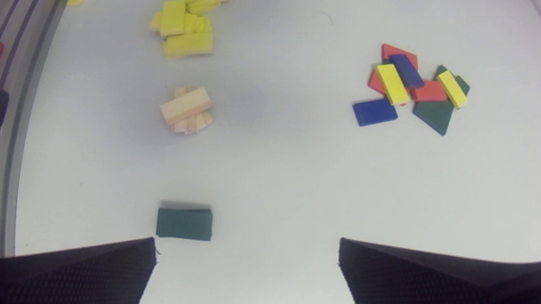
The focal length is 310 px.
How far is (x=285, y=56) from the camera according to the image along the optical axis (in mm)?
282

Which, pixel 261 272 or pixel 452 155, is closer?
pixel 261 272

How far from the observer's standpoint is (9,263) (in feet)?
0.147

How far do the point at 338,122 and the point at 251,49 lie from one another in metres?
0.107

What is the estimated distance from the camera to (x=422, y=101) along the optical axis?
0.910ft

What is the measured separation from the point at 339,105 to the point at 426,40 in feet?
0.537

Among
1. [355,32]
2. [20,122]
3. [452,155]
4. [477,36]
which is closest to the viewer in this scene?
[20,122]

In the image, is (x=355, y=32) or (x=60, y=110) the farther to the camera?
(x=355, y=32)

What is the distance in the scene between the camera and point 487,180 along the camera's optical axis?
270 mm

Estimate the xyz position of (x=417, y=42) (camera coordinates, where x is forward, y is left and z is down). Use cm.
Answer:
(31.2, -17.3, -13.0)

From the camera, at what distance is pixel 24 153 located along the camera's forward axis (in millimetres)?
225

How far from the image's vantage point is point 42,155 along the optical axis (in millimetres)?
227

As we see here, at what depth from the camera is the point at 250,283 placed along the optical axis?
218 millimetres

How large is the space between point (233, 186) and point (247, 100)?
0.077 meters

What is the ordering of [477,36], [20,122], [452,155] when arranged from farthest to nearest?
[477,36]
[452,155]
[20,122]

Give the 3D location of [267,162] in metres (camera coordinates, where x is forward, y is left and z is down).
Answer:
(0.248, 0.002, 0.009)

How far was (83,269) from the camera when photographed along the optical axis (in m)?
0.059

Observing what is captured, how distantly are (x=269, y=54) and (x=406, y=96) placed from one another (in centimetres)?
13.6

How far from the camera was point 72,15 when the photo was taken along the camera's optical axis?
10.94 inches

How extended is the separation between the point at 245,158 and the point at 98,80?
0.163 m

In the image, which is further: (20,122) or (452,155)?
(452,155)

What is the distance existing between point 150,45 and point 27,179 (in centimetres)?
17.8

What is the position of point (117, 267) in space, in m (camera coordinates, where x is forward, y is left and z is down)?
(0.077, 0.045, 0.034)
